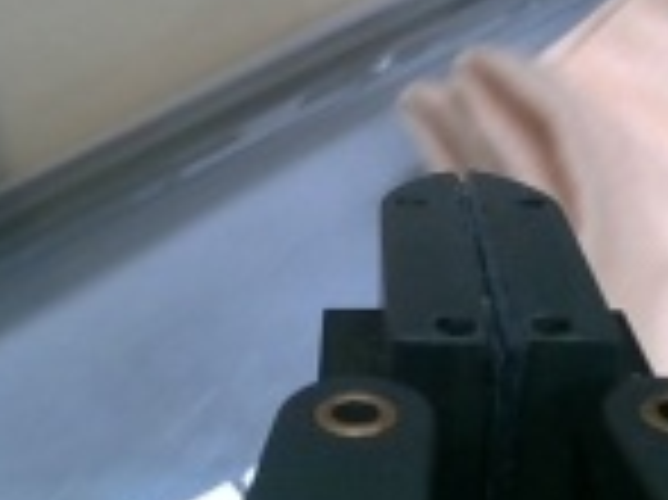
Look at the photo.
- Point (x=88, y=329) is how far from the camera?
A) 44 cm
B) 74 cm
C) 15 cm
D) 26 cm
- C)
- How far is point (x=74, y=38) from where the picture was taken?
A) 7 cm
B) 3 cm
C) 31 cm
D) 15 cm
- D)
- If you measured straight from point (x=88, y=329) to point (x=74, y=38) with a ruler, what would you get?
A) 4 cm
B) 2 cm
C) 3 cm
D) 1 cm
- A)
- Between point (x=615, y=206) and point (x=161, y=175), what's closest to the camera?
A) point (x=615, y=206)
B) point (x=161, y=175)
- A)
